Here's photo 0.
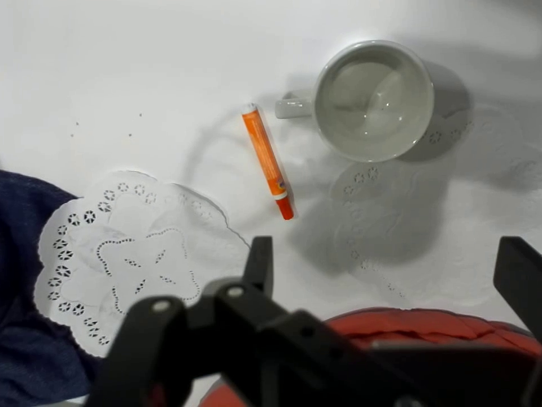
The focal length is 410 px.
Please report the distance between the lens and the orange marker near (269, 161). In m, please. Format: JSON {"result_m": 0.433}
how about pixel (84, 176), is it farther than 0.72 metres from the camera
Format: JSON {"result": false}
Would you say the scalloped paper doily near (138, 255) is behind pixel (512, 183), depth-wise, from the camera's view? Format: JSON {"result": true}
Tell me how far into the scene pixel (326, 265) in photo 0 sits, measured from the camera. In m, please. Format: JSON {"result_m": 0.499}
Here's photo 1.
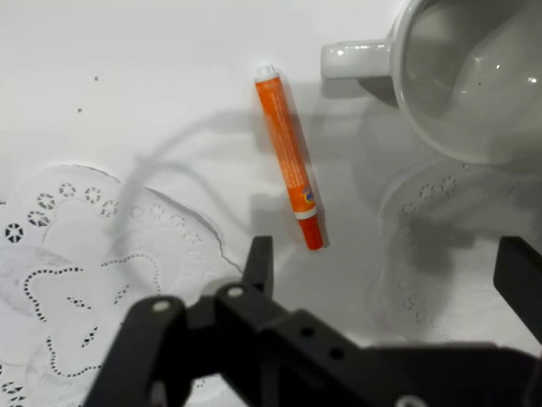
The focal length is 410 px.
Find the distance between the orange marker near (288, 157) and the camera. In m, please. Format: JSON {"result_m": 0.279}
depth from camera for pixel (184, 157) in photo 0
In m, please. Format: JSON {"result_m": 0.451}
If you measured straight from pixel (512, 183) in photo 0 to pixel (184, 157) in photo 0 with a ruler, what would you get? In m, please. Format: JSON {"result_m": 0.354}
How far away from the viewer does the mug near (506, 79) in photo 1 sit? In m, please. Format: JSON {"result_m": 0.238}
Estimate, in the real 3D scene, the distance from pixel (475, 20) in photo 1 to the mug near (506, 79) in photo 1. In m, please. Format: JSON {"result_m": 0.039}
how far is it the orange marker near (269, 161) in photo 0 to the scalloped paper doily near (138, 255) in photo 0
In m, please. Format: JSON {"result_m": 0.194}
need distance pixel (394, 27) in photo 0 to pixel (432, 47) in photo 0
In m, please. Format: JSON {"result_m": 0.041}
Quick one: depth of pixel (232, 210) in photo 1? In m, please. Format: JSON {"result_m": 0.312}
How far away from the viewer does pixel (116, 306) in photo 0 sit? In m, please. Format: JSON {"result_m": 0.513}
